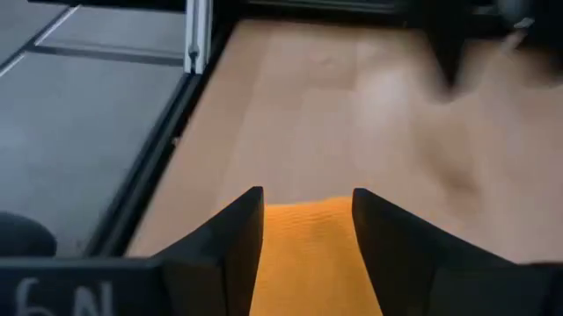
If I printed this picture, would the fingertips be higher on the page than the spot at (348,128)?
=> no
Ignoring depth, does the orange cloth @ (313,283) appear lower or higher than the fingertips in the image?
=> lower
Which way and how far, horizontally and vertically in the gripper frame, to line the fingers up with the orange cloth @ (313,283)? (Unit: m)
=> 0.006 meters right, 0.061 meters down
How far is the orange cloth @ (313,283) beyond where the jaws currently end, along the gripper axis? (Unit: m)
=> 0.024 meters
